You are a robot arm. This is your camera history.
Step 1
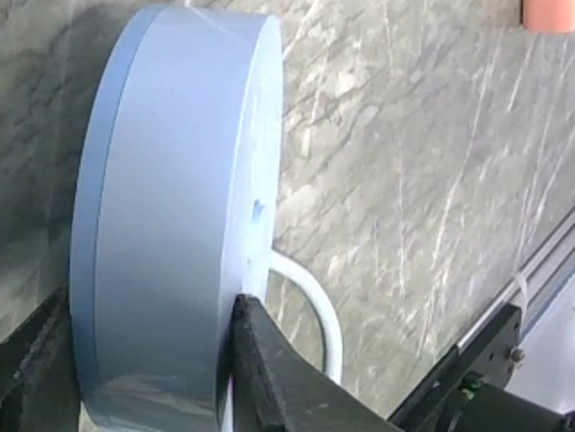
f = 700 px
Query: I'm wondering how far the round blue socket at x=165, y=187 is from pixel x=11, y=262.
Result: 2.9 in.
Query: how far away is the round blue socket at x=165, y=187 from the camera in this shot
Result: 4.7 in.
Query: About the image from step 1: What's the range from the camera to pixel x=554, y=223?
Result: 22.4 in.
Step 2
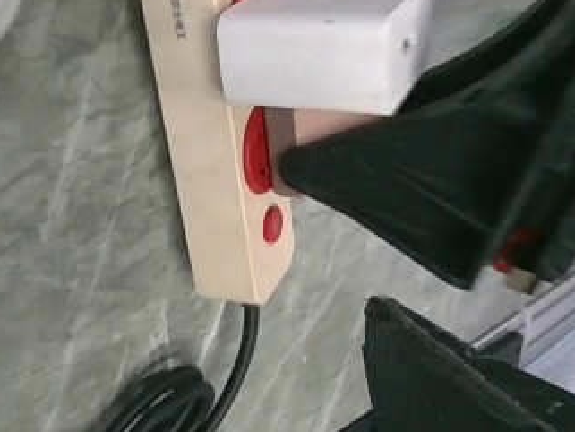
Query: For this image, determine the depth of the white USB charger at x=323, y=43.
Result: 8.4 in.
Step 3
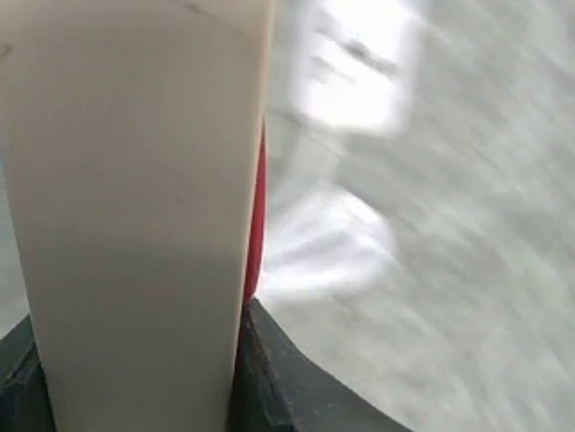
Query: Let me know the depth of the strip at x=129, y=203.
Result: 3.4 in.
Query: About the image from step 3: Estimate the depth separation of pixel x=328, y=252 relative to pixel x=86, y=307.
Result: 11.5 in.
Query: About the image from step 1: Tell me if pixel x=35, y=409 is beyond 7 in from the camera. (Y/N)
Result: N.
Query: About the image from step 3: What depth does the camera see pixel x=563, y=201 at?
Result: 18.9 in.
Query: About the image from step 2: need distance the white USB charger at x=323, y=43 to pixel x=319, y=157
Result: 2.2 in.
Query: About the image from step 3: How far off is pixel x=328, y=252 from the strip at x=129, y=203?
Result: 12.0 in.
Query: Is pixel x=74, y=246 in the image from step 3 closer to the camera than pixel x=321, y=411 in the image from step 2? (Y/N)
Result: Y.
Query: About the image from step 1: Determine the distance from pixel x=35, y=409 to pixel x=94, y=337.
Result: 1.3 in.
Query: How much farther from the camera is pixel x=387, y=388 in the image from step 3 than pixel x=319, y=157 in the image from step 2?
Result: 7.1 in.
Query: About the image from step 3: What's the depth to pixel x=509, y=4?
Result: 16.1 in.
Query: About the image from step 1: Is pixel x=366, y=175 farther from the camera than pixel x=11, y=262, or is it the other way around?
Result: Pixel x=366, y=175.
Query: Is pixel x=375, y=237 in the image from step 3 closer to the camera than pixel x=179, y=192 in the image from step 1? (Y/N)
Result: N.
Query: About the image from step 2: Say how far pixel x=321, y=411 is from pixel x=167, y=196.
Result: 8.2 in.
